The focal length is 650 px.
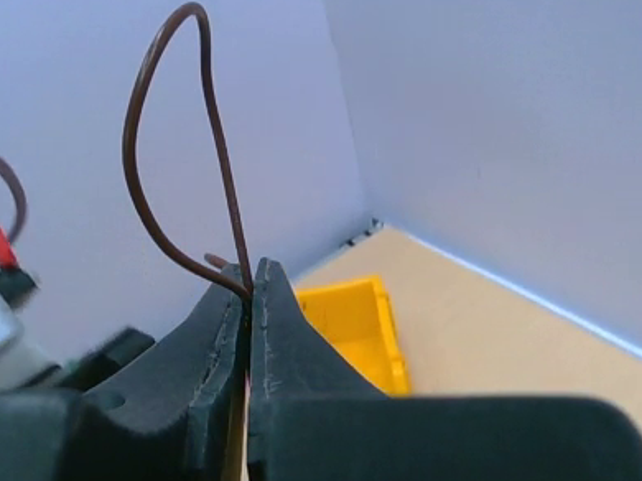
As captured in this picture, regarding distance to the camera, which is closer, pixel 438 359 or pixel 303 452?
pixel 303 452

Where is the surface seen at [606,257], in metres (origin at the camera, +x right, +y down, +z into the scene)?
(0.261, 0.015, 0.616)

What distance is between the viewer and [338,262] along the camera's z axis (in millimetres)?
847

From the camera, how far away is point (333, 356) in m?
0.093

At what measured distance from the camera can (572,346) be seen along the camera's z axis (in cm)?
65.3

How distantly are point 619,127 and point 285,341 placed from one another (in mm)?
510

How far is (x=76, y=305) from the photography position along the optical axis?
2.369ft

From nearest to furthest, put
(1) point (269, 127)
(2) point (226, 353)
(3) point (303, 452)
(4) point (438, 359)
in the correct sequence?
(3) point (303, 452) → (2) point (226, 353) → (4) point (438, 359) → (1) point (269, 127)

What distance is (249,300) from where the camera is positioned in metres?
0.118

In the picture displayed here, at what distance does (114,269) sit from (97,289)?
29 mm

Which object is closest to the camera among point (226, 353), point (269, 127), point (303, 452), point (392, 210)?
point (303, 452)

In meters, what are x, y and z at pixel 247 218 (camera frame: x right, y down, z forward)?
(-0.093, -0.028, 0.814)

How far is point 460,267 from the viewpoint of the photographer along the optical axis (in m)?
0.788

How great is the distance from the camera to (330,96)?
822 millimetres

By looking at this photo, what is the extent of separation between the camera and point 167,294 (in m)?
0.785

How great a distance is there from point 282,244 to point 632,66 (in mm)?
484

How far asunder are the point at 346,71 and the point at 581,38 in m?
0.340

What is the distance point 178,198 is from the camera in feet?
2.456

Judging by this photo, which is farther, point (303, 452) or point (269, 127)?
point (269, 127)

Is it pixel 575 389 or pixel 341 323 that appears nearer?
pixel 575 389

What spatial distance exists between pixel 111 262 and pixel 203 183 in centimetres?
13.9

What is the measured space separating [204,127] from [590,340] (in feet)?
1.514

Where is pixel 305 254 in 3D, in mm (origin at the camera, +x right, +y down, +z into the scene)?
(-22, 18, 889)
